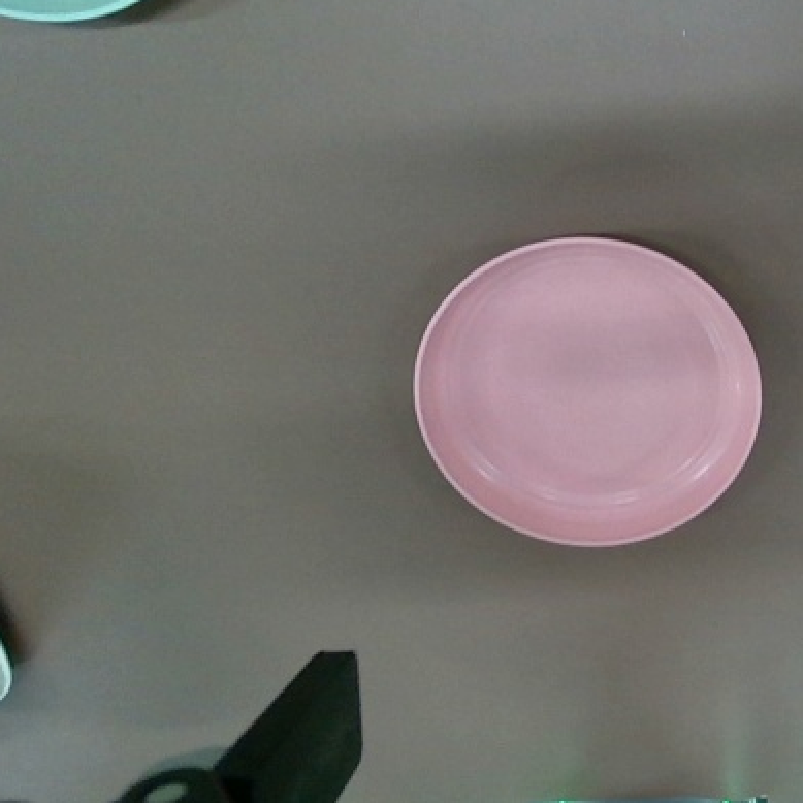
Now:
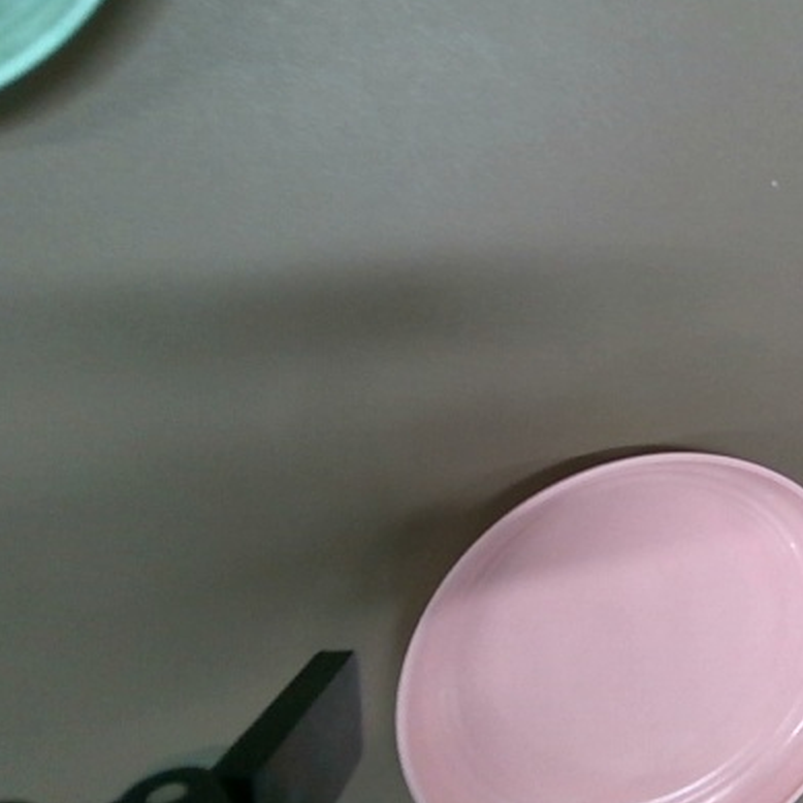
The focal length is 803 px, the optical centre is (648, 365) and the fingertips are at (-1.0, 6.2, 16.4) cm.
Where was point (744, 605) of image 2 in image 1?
[673, 373]
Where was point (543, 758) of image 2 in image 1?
[525, 447]
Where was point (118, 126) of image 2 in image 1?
[235, 3]
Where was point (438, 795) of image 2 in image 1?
[445, 449]
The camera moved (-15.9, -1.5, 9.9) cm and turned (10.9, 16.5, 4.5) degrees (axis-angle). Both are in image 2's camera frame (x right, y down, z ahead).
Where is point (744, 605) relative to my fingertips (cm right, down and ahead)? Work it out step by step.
Same point in image 1: (673, 373)
Lens distortion: small
Corrected for the turn = (673, 373) rotated by (-10.9, -16.5, -4.5) degrees = (442, 539)
Parallax in x = 442 - 744 = -302 px
Pixels from centre = 442 - 648 = -206 px
Depth = (focal length * move right - pixels from centre * move ahead) / parallax = (803 * (-15.9) - (-206) * 9.9) / (-302) = (-12767.7 - (-2039.4)) / (-302) = -10728.3 / (-302) = 35.5 cm
Right of the camera = (x - centre x) * depth / focal length = (744 - 648) * 35.5 / 803 = 4.2 cm
Down from the camera = (y - centre y) * depth / focal length = (605 - 365) * 35.5 / 803 = 10.6 cm
From the fingertips = (right, down, depth) - fingertips = (4.2, 10.6, 35.5) - (-1.0, 6.2, 16.4) = (5.2, 4.4, 19.1) cm
Between the fingers? no
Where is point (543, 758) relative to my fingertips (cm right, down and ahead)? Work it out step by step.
Same point in image 1: (525, 447)
Lens distortion: small
Corrected for the turn = (525, 447) rotated by (-10.9, -16.5, -4.5) degrees = (273, 644)
Parallax in x = 273 - 543 = -270 px
Pixels from centre = 273 - 648 = -375 px
Depth = (focal length * move right - pixels from centre * move ahead) / parallax = (803 * (-15.9) - (-375) * 9.9) / (-270) = (-12767.7 - (-3712.5)) / (-270) = -9055.2 / (-270) = 33.5 cm
Right of the camera = (x - centre x) * depth / focal length = (543 - 648) * 33.5 / 803 = -4.4 cm
Down from the camera = (y - centre y) * depth / focal length = (758 - 365) * 33.5 / 803 = 16.4 cm
From the fingertips = (right, down, depth) - fingertips = (-4.4, 16.4, 33.5) - (-1.0, 6.2, 16.4) = (-3.4, 10.2, 17.1) cm
Between the fingers? no
